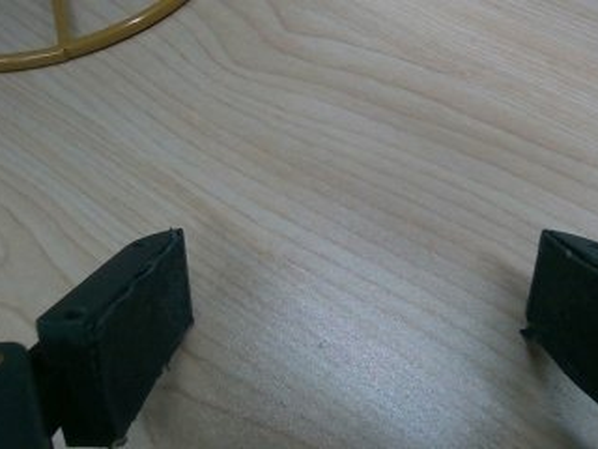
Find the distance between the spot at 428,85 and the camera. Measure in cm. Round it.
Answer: It's 13 centimetres away.
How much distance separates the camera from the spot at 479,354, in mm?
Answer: Somewhere near 93 millimetres.
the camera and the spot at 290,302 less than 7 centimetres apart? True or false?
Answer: false
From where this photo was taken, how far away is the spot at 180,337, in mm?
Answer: Looks like 95 millimetres.
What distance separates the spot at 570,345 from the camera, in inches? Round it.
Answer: Around 3 inches.
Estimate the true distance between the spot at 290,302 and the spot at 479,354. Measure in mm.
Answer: Close to 47 millimetres.
